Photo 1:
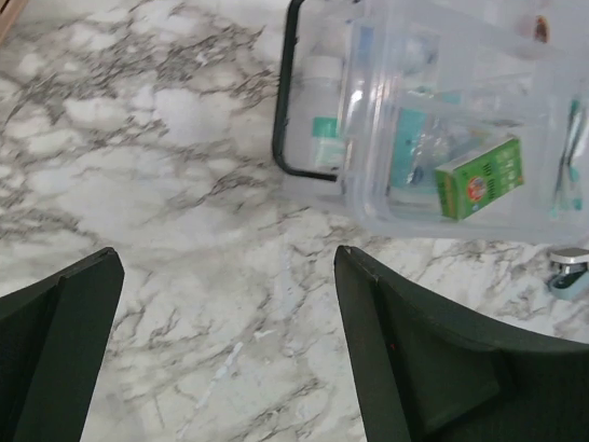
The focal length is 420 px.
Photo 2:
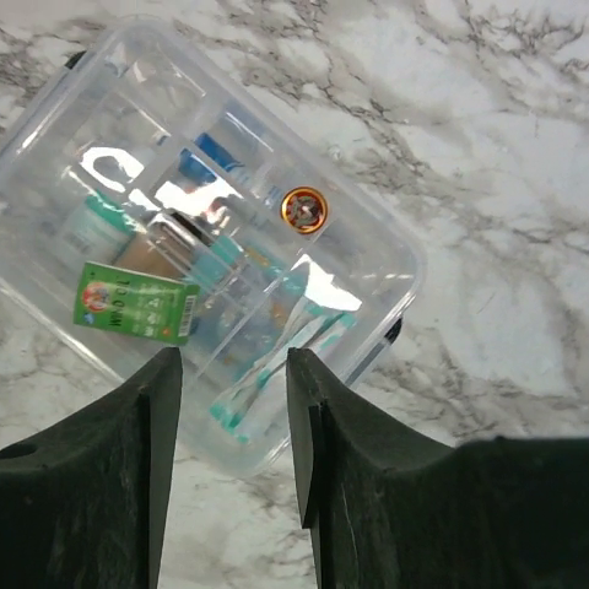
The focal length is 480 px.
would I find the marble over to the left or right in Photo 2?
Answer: right
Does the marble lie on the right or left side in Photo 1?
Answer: left
